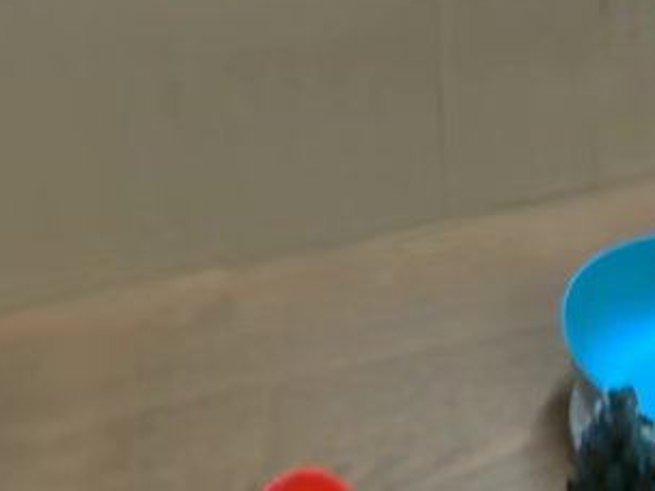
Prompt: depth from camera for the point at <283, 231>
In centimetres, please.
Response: 67.2 cm

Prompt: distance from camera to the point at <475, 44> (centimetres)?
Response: 60.1 cm

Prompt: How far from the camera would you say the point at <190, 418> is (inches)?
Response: 20.9 in

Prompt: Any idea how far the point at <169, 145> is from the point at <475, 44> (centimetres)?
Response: 27.8 cm

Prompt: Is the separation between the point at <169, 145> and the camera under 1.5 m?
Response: Yes

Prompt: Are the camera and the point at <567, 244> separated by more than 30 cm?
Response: Yes

